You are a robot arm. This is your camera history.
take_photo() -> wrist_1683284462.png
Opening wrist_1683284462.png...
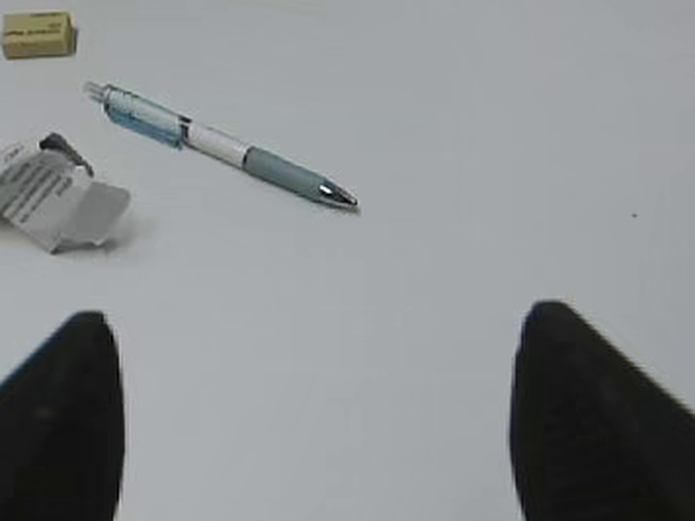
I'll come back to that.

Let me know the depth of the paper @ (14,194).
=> About 39.1 centimeters.
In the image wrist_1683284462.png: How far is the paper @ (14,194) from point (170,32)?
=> ~13.6 centimeters
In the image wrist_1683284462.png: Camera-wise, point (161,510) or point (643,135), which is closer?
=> Point (161,510) is in front.
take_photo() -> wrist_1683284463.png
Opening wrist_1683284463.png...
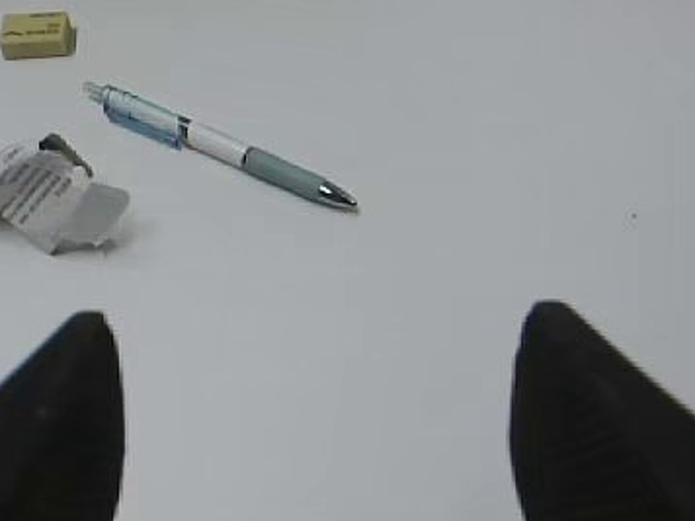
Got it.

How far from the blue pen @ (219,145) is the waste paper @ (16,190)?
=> It's about 9.1 centimeters.
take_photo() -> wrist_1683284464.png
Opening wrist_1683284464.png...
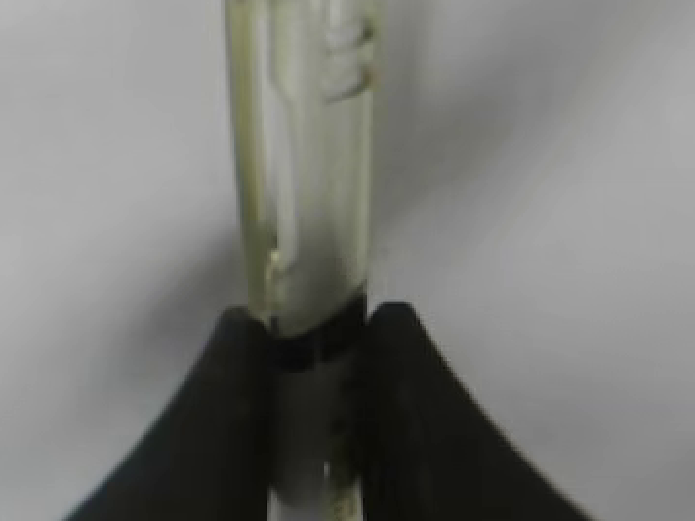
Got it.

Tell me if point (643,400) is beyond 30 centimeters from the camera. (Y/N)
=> N
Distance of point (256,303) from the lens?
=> Depth: 12.4 centimeters.
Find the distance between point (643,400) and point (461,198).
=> That's roughly 4.5 centimeters.
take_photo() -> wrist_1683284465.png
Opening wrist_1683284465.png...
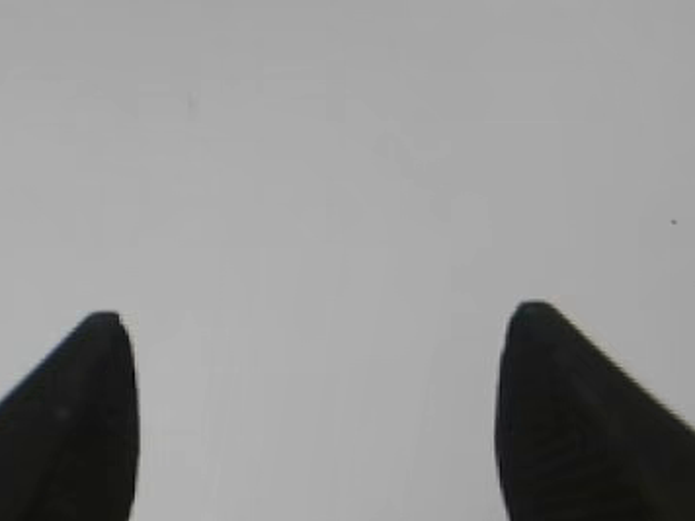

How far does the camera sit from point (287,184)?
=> The camera is 42.0 centimeters from point (287,184).
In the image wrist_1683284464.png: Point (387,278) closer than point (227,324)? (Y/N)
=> N
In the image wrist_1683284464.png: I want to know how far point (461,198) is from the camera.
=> Roughly 13.2 centimeters from the viewpoint.
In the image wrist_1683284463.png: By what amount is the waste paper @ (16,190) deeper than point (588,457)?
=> By about 29.2 centimeters.
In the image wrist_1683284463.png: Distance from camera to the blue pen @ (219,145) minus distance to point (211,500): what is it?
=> It's 8.1 centimeters farther away.
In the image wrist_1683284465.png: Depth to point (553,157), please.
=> Its depth is about 42.8 centimeters.
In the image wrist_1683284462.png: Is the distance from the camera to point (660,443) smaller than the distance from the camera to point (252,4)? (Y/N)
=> Y
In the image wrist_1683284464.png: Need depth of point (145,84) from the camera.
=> About 12.3 centimeters from the camera.
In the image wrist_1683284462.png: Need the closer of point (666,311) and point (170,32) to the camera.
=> point (666,311)
